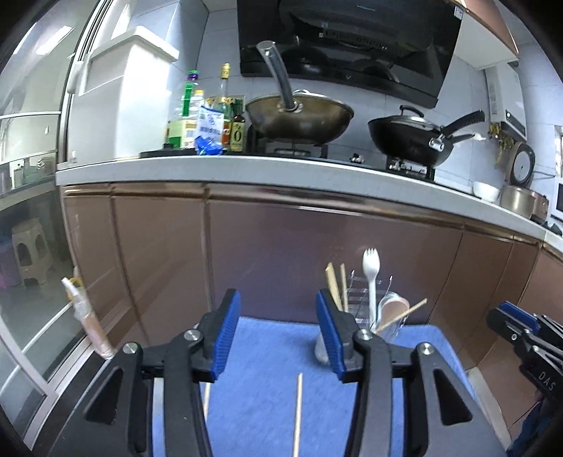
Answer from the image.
The nearer to the camera, of pixel (x=163, y=130) and pixel (x=442, y=177), is pixel (x=163, y=130).
The distance between the lens and pixel (x=202, y=103) is 51.7 cm.
The segment joining pixel (x=442, y=177) and pixel (x=298, y=287) has a length of 97.3 cm.
Pixel (x=219, y=167) is at a depth of 35.2 cm.
The estimated distance from pixel (x=202, y=103) to pixel (x=132, y=211) is 36.6 cm.
Along the camera's viewing axis, pixel (x=298, y=287) is 43.5 cm out.
